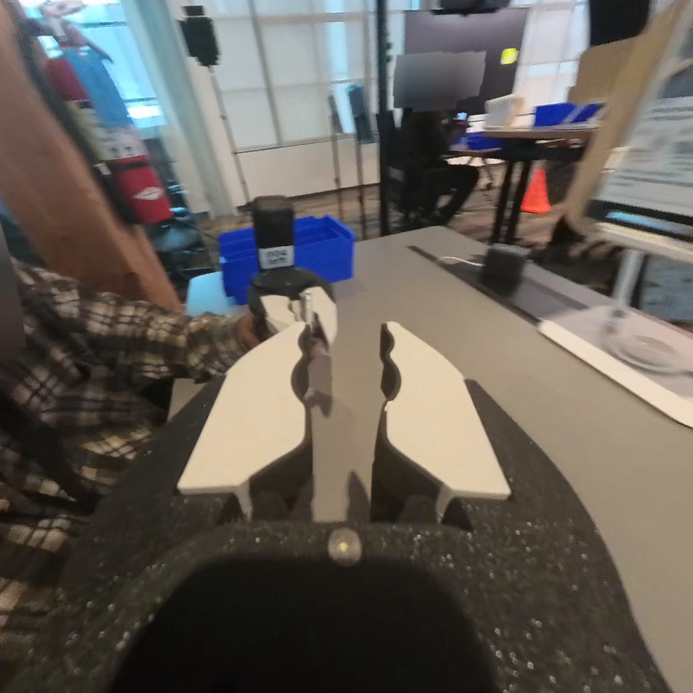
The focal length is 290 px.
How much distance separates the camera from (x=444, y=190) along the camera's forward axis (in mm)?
2402

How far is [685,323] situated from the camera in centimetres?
136.3

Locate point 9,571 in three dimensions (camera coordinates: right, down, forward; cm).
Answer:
(-24.9, 16.6, 21.4)

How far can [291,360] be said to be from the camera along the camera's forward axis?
3.93 inches

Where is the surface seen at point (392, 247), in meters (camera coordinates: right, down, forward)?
(0.128, -0.277, 0.816)

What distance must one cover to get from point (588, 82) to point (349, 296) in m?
2.032

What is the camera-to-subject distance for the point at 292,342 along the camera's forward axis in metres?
0.110

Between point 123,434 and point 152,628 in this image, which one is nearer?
point 152,628

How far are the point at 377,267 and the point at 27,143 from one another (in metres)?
0.734

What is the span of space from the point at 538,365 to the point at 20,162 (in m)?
0.999

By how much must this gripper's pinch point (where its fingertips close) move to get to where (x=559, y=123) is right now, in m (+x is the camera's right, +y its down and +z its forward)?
(1.321, -1.367, 1.655)

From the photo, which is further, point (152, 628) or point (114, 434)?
point (114, 434)

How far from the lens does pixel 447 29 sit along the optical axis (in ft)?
10.856

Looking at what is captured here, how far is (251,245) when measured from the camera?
0.733 meters

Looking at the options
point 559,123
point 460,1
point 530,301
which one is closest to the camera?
point 530,301

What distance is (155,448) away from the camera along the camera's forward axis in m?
0.069

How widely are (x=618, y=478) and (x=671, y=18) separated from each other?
0.475 meters

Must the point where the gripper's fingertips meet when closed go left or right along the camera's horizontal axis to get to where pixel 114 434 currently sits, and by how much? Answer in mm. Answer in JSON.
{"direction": "left", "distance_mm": 284}

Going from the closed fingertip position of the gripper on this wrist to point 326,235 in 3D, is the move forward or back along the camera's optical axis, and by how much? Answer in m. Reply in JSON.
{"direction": "forward", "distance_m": 0.650}

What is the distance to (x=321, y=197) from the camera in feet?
15.944

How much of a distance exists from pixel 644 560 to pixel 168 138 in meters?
5.222

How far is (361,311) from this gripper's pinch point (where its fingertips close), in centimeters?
43.2

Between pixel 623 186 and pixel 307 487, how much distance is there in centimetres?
51.4

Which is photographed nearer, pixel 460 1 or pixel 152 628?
pixel 152 628

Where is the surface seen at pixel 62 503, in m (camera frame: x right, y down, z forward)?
(-0.260, 0.144, 0.267)

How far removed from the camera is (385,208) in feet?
4.671

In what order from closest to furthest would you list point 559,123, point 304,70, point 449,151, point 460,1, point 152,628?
point 152,628, point 559,123, point 449,151, point 460,1, point 304,70
